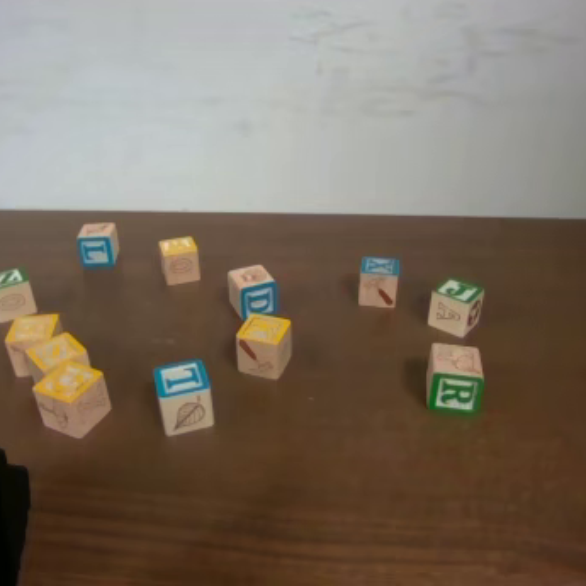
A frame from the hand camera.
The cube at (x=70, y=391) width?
0.048 m
